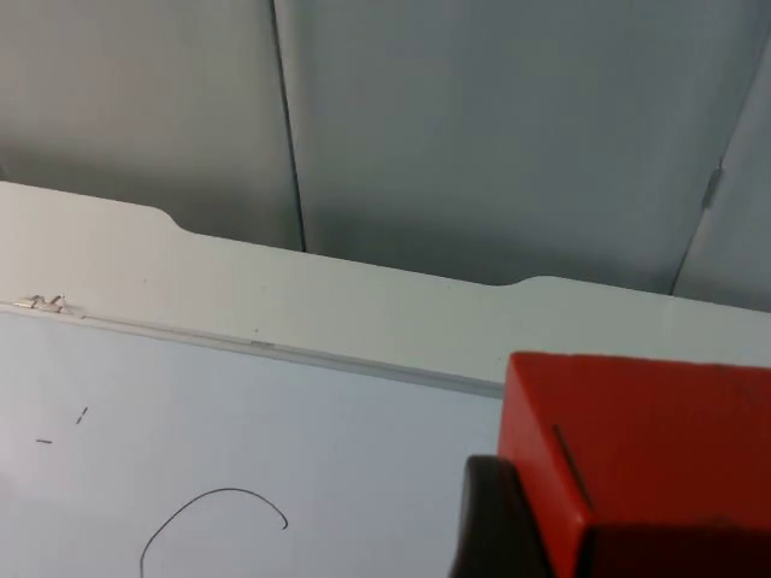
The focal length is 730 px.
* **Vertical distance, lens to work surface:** 0.481 meters
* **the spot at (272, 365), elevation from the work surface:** 0.000 meters
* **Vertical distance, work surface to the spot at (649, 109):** 0.184 meters
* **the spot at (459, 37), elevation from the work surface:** 0.228 meters
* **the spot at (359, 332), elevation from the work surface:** 0.000 meters
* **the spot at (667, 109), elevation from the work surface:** 0.186 meters
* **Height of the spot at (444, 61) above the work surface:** 0.205 meters
